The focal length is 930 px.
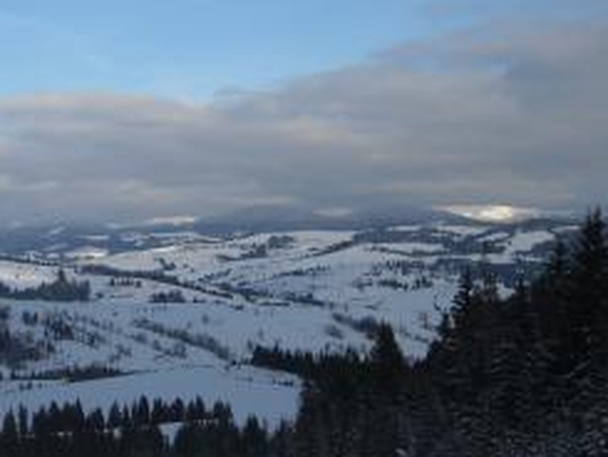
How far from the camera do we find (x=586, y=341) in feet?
173

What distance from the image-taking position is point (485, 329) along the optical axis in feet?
206

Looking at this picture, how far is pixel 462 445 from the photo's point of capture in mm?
60429

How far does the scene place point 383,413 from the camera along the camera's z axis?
73.0 meters

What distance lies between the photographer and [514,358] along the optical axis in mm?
58254

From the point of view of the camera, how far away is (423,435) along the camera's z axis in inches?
2522
